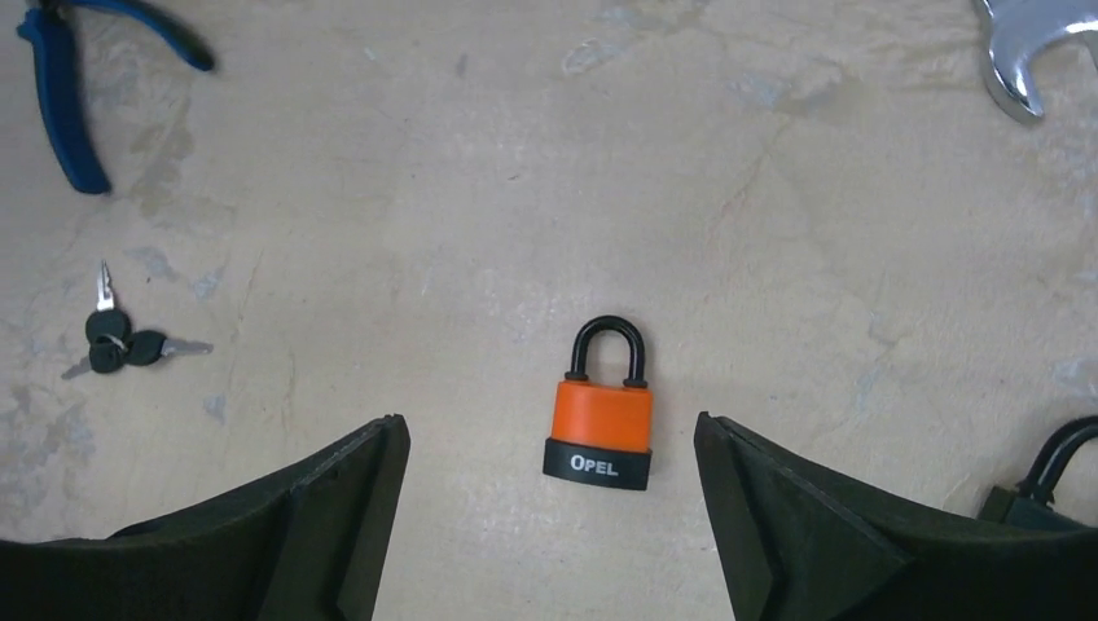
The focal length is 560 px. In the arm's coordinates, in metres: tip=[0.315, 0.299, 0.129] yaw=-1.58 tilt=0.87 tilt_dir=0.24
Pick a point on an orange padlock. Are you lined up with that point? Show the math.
Orange padlock: at (596, 443)
Where the gripper would land, going straight down: (620, 383)
Offset right in the image ≈ -0.009 m
Offset up in the image ≈ -0.024 m
Image right, in the arm's axes = (cos(yaw), sin(yaw)) = (cos(-1.58), sin(-1.58)) = (-0.009, -1.000)
Image up, in the arm's axes = (-sin(yaw), cos(yaw)) = (1.000, -0.009)
Move = offset right × image right + offset up × image up = -0.009 × (-0.009, -1.000) + (-0.024) × (1.000, -0.009) = (-0.024, 0.009) m
Goal = tip + move = (0.315, 0.299) + (-0.024, 0.009) = (0.291, 0.308) m
Length of the move = √((-0.024)² + 0.009²) = 0.026 m
Lined up (within 0.02 m)? 0.026 ≥ 0.02, so no
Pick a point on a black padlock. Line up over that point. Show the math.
Black padlock: at (1015, 507)
Where the gripper would land, going straight down: (620, 383)
Offset right in the image ≈ 0.144 m
Offset up in the image ≈ -0.041 m
Image right, in the arm's axes = (cos(yaw), sin(yaw)) = (cos(-1.58), sin(-1.58)) = (-0.009, -1.000)
Image up, in the arm's axes = (-sin(yaw), cos(yaw)) = (1.000, -0.009)
Move = offset right × image right + offset up × image up = 0.144 × (-0.009, -1.000) + (-0.041) × (1.000, -0.009) = (-0.042, -0.144) m
Goal = tip + move = (0.315, 0.299) + (-0.042, -0.144) = (0.273, 0.155) m
Length of the move = √((-0.042)² + (-0.144)²) = 0.150 m
Lined up before moving (within 0.02 m)? 0.150 ≥ 0.02, so no
